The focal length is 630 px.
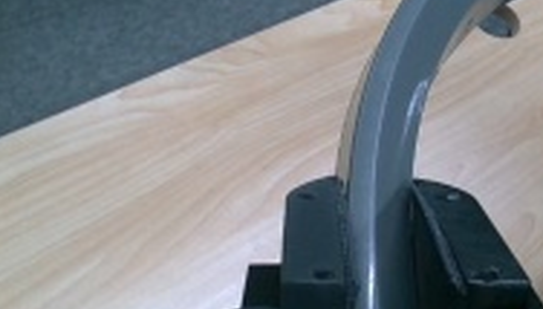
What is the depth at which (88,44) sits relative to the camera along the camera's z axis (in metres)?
1.346

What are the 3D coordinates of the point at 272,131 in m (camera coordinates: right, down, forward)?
(0.002, -0.017, 0.475)

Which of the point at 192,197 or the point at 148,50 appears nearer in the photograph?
the point at 192,197

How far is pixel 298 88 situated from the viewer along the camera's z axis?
0.502 metres

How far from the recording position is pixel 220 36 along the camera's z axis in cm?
140.5

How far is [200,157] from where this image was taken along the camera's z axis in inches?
17.87

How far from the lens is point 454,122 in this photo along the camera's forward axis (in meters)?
0.504

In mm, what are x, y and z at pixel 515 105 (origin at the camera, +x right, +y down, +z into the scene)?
(209, -42, 524)

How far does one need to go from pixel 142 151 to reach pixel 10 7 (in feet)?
3.519

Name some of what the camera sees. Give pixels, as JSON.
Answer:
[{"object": "ring", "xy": [402, 180]}]

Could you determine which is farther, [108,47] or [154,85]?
[108,47]

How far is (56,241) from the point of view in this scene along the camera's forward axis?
1.331 ft

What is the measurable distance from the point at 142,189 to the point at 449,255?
37.1cm

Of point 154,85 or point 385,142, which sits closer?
point 385,142

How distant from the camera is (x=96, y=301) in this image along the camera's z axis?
0.387m

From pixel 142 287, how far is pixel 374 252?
326 mm

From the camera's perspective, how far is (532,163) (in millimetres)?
492

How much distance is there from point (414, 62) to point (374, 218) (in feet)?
0.117
